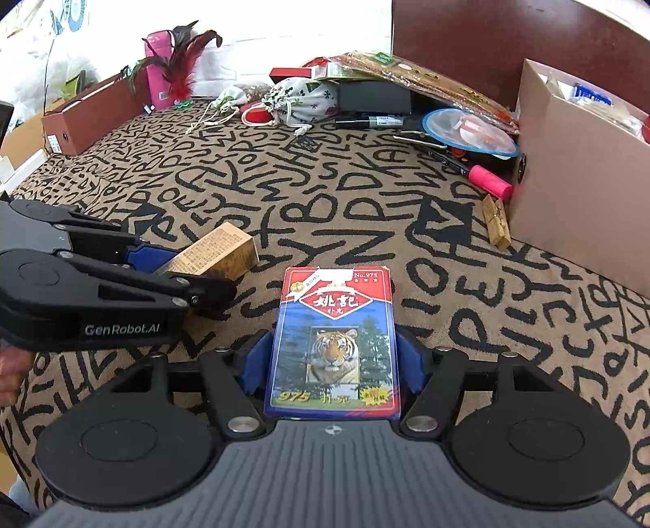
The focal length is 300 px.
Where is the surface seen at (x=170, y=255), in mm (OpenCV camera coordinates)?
(-106, -7, 177)

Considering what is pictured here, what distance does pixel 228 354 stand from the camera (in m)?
0.09

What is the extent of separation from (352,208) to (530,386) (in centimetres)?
19.5

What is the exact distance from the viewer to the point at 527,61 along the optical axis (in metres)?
0.25

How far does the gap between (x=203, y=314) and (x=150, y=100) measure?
63.4cm

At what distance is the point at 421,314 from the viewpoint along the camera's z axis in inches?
6.61

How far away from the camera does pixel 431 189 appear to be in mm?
254

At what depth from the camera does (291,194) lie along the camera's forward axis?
0.26 meters

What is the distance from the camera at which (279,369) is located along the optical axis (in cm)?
12.0

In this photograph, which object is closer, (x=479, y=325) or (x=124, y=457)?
(x=124, y=457)

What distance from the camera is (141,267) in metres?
0.16

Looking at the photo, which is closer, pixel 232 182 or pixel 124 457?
pixel 124 457

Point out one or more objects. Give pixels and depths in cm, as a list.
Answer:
- card pack (335,345): 12.8 cm

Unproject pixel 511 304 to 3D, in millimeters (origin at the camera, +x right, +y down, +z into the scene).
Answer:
(112, 24, 167)

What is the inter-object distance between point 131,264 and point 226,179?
0.497 ft

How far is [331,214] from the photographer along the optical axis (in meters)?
0.24

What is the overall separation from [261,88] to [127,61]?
1.879 ft

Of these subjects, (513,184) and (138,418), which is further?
(513,184)
